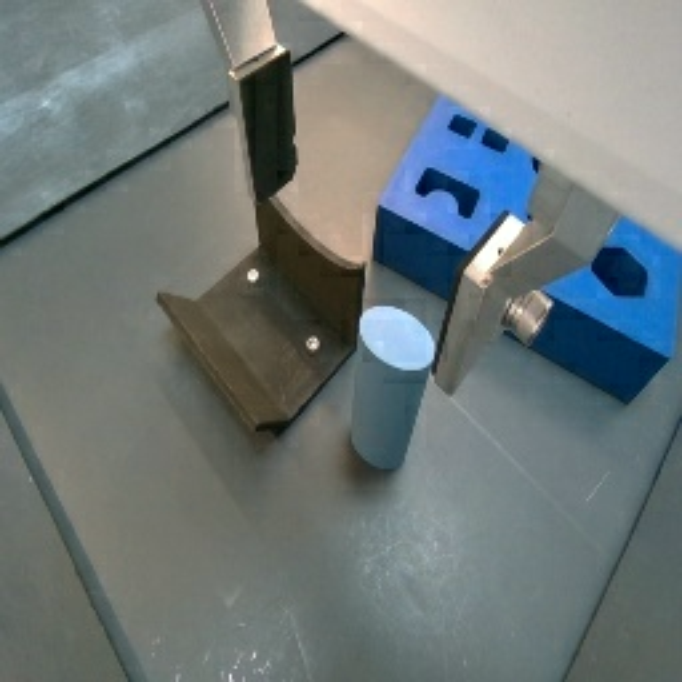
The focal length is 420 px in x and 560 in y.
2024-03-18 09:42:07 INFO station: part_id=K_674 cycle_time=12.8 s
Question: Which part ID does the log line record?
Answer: K_674

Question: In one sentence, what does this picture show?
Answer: A robot gripper is over a grey surface with a light blue cylinder, a dark angled bracket and a blue block with shaped holes.

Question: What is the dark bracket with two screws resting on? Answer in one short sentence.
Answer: It is resting on the grey surface.

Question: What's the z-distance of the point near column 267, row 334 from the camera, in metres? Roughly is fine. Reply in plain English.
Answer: Depth: 0.34 m.

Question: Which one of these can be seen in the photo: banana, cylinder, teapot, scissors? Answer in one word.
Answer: Cylinder

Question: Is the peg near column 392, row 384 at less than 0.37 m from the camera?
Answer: yes

